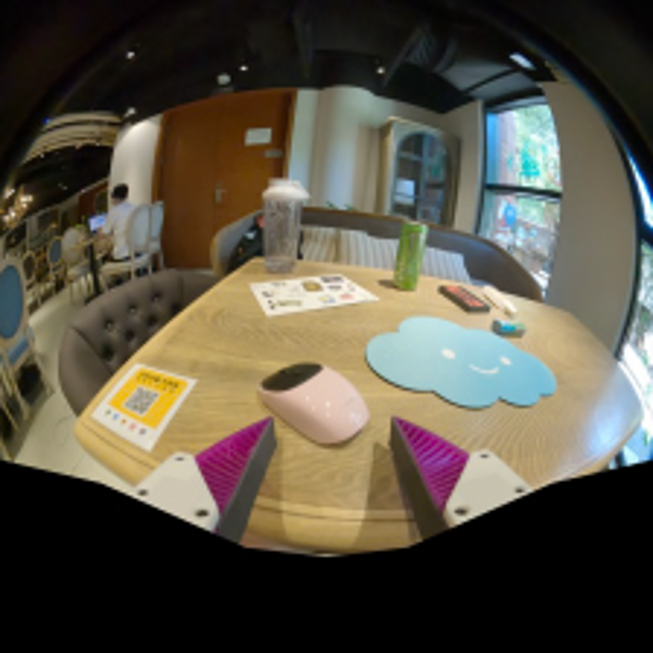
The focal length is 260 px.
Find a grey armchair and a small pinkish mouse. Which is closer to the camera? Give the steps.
Grey armchair: at (118, 322), depth ≈ 51.5 cm
Small pinkish mouse: at (316, 400), depth ≈ 20.5 cm
Comparison: 20.5 < 51.5
Closer to the camera: small pinkish mouse
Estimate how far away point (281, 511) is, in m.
0.138
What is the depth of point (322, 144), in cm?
241.9
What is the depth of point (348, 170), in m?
2.555
